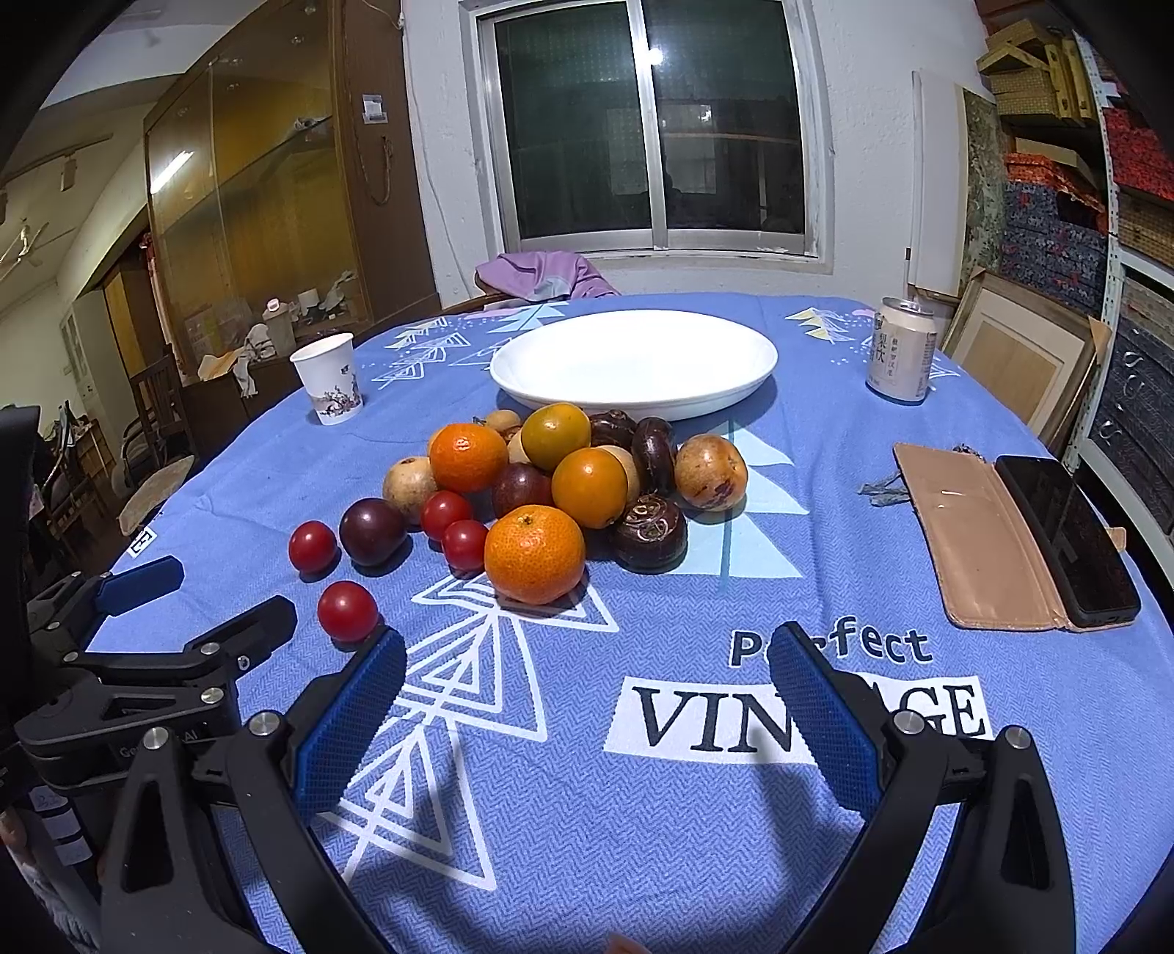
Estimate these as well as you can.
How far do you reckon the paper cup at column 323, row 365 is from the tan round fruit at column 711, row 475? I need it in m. 0.383 metres
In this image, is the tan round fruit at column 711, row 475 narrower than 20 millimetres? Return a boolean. false
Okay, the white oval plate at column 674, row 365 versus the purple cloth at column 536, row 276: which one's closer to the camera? the white oval plate
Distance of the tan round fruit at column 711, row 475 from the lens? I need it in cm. 22.9 centimetres
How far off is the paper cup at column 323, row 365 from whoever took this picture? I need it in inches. 15.0 inches
